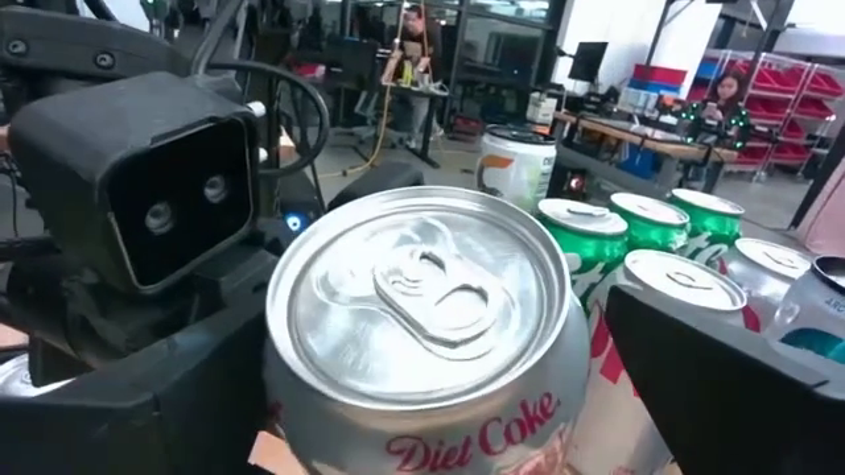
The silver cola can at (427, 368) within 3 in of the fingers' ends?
Yes.
